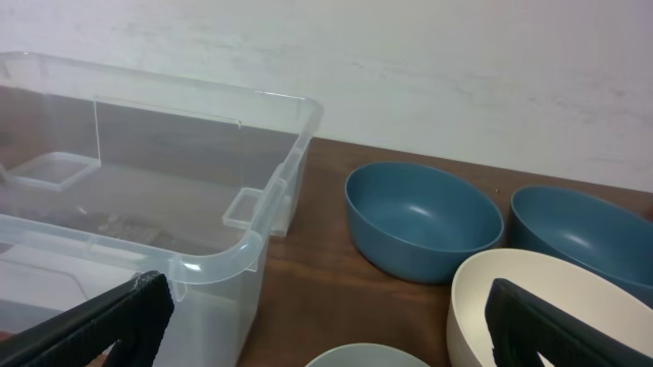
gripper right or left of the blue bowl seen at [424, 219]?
left
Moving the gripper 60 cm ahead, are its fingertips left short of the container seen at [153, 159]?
No
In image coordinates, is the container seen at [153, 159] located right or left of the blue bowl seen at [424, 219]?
left
